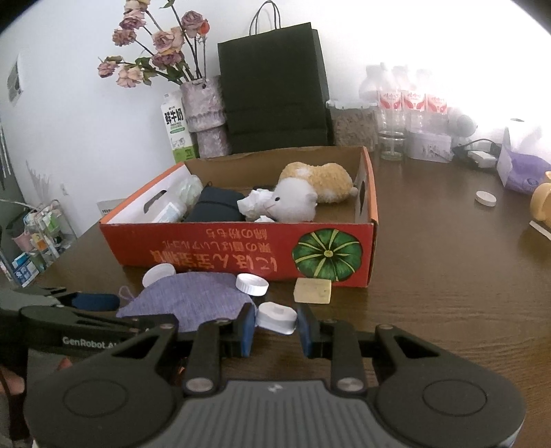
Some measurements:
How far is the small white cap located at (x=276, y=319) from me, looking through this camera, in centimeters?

roughly 13.5 centimeters

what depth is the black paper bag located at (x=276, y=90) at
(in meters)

roughly 0.524 meters

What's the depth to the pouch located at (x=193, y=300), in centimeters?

roughly 21.5 centimeters

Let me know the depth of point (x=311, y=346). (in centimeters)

roughly 9.1 centimeters

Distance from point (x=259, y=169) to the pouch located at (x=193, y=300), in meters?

roughly 0.283 meters

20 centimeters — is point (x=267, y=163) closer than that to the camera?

nope

